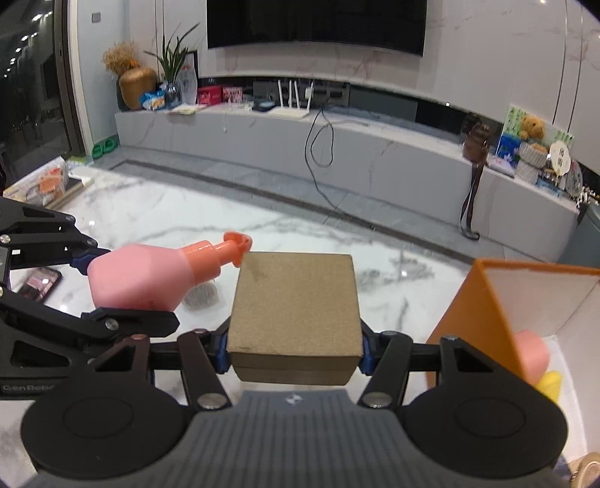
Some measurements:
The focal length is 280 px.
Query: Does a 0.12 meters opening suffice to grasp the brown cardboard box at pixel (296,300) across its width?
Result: yes
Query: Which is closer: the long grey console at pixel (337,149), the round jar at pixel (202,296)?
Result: the round jar
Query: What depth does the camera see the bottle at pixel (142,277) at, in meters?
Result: 0.126 meters
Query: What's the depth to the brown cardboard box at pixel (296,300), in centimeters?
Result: 11.1 centimeters
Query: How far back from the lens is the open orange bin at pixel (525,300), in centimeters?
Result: 19.0 centimeters
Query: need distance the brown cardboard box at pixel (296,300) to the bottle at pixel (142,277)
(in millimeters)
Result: 79 millimeters
